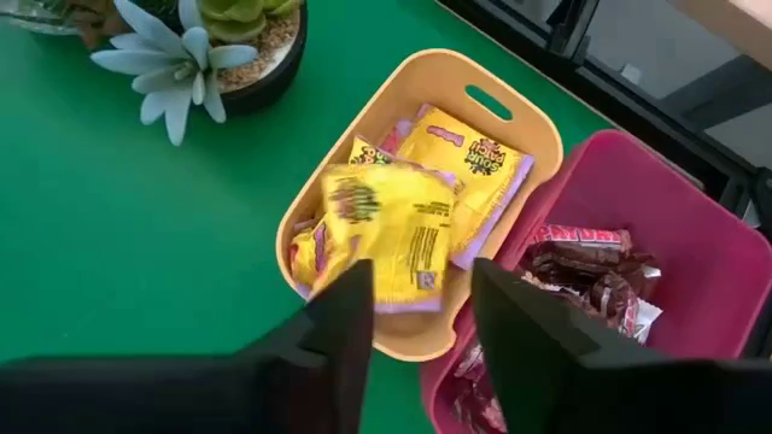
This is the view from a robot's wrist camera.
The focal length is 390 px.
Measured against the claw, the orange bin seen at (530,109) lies right.
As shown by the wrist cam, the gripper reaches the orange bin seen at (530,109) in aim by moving up.
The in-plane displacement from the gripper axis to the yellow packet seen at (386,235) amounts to 1.0 cm to the left and 2.3 cm down.
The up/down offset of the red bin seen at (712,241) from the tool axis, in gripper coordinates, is 4.2 cm down.
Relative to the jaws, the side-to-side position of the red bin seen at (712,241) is 18.9 cm to the right.
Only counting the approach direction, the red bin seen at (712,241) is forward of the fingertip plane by 12.0 cm.
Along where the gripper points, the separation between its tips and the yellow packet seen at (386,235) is 8.6 cm.
